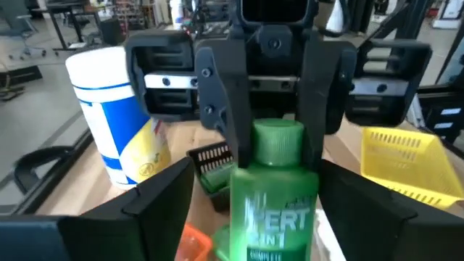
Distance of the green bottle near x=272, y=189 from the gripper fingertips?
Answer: Around 23 mm to the green bottle near x=272, y=189.
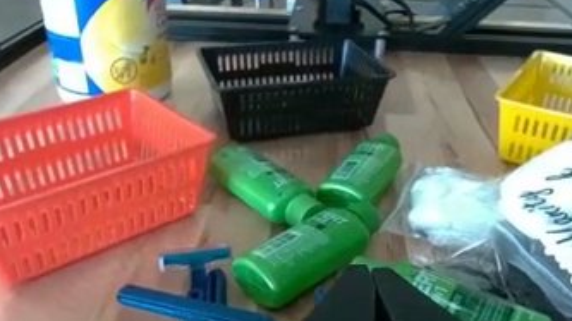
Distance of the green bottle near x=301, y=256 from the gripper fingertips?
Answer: Around 203 mm to the green bottle near x=301, y=256.
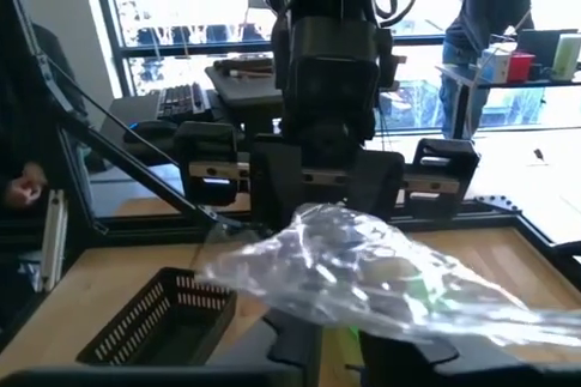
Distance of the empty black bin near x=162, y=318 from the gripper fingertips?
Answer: Around 425 mm to the empty black bin near x=162, y=318.
